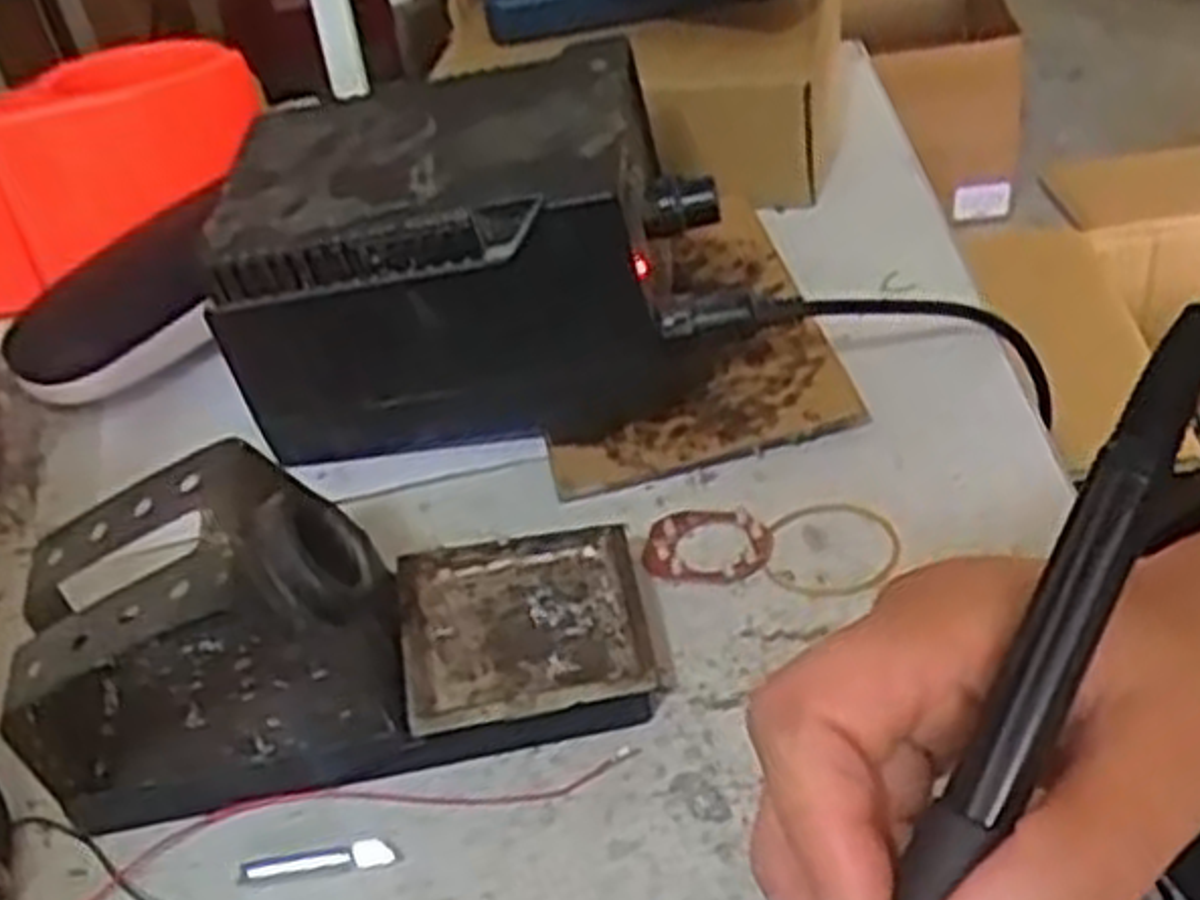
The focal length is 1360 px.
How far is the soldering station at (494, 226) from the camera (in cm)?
47.3
